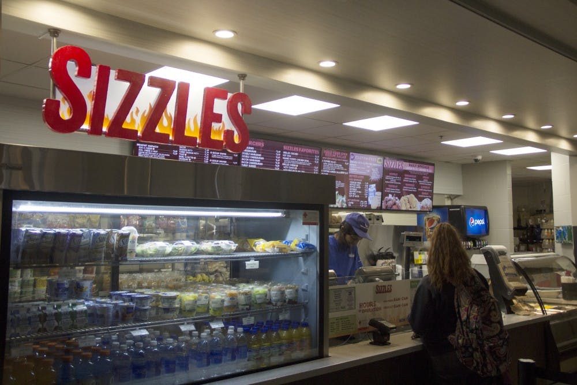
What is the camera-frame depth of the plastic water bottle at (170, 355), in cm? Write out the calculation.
Edge pixels: (168, 338), (169, 373)
True size across the view: about 17.4 cm
Apparent size = sqrt((169 - 168)^2 + (373 - 338)^2) = 35 px
Focal length: about 510 px
Distance = focal length * true size / apparent size = 510 * 17.4 / 35 = 253.5 cm
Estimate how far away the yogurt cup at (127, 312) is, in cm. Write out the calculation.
Edge pixels: (126, 302), (126, 322)
True size across the view: about 9.8 cm
Apparent size = 322 - 302 = 20 px
Distance = focal length * true size / apparent size = 510 * 9.8 / 20 = 249.9 cm
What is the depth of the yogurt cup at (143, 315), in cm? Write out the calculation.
Edge pixels: (134, 314), (150, 314)
True size across the view: about 7.6 cm
Apparent size = 150 - 134 = 16 px
Distance = focal length * true size / apparent size = 510 * 7.6 / 16 = 242.2 cm
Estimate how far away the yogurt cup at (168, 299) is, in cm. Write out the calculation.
Edge pixels: (159, 299), (178, 299)
True size across the view: about 9.5 cm
Apparent size = 178 - 159 = 19 px
Distance = focal length * true size / apparent size = 510 * 9.5 / 19 = 255.0 cm
